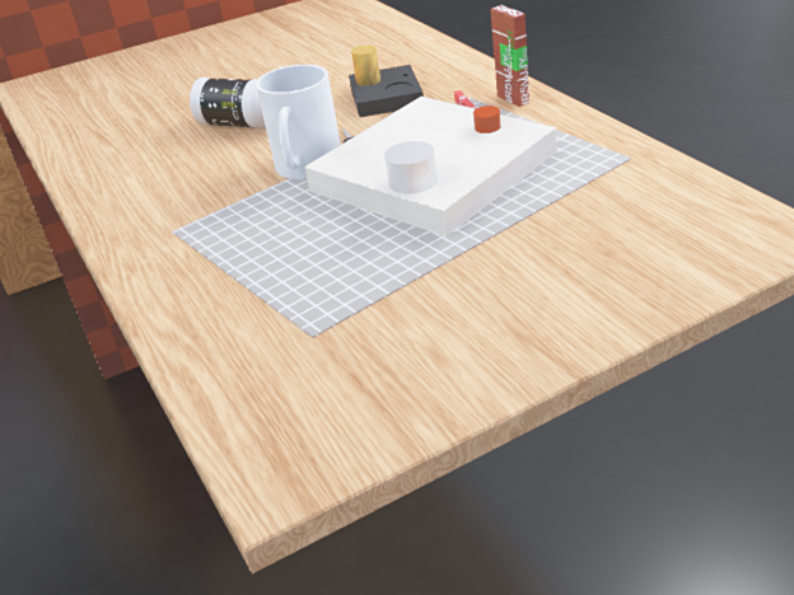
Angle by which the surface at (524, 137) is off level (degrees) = 0
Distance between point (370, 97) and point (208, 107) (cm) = 21.3
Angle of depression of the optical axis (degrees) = 35
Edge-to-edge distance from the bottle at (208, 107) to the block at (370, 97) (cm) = 7.9
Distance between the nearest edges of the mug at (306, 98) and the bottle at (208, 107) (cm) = 6.3
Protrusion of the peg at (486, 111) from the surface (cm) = 2.1
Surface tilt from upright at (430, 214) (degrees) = 1
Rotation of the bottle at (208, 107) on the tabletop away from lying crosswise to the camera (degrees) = 21
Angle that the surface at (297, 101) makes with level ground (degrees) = 90
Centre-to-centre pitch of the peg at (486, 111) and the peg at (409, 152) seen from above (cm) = 14.4
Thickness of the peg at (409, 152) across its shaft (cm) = 5.4
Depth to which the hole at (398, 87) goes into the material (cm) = 0.3
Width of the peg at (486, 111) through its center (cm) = 3.2
